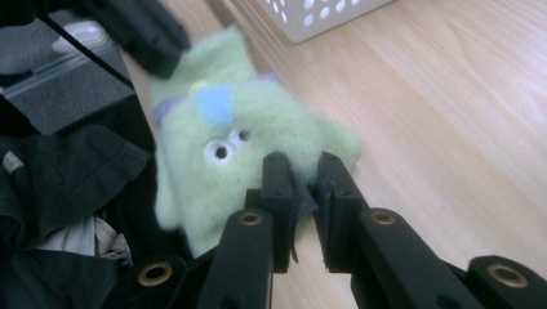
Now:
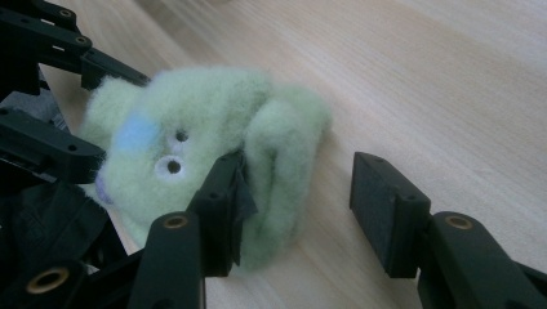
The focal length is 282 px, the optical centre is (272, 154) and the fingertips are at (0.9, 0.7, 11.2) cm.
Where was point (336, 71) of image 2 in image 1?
[366, 121]
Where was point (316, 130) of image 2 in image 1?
[352, 158]
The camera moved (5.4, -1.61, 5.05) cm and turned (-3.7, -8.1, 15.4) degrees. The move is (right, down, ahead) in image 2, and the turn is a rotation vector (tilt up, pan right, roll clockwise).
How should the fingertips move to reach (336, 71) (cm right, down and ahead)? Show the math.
Match in image 1: (366, 121)
Lens distortion: small
With the camera's turn undone = (366, 121) rotated by (3.7, 8.1, -15.4) degrees = (398, 69)
Shift in x = 398 - 336 = 62 px
Pixels from centre = 398 - 272 = 126 px
Depth = (focal length * move right - pixels from centre * move ahead) / shift = (282 * 5.4 - 126 * 5.05) / 62 = (1522.8 - 636.3) / 62 = 886.5 / 62 = 14.3 cm
Right of the camera = (x - centre x) * depth / focal length = (336 - 272) * 14.3 / 282 = 3.2 cm
Down from the camera = (y - centre y) * depth / focal length = (71 - 154) * 14.3 / 282 = -4.2 cm
From the fingertips = (right, down, depth) - fingertips = (3.2, -4.2, 14.3) - (0.9, 0.7, 11.2) = (2.3, -4.9, 3.1) cm
Between the fingers? no
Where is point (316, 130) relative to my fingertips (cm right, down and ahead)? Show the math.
Match in image 1: (352, 158)
Lens distortion: small
With the camera's turn undone = (352, 158) rotated by (3.7, 8.1, -15.4) degrees = (393, 112)
Shift in x = 393 - 316 = 77 px
Pixels from centre = 393 - 272 = 121 px
Depth = (focal length * move right - pixels from centre * move ahead) / shift = (282 * 5.4 - 121 * 5.05) / 77 = (1522.8 - 611.05) / 77 = 911.75 / 77 = 11.8 cm
Right of the camera = (x - centre x) * depth / focal length = (316 - 272) * 11.8 / 282 = 1.8 cm
Down from the camera = (y - centre y) * depth / focal length = (130 - 154) * 11.8 / 282 = -1.0 cm
From the fingertips = (right, down, depth) - fingertips = (1.8, -1.0, 11.8) - (0.9, 0.7, 11.2) = (0.9, -1.7, 0.6) cm
Between the fingers? maybe
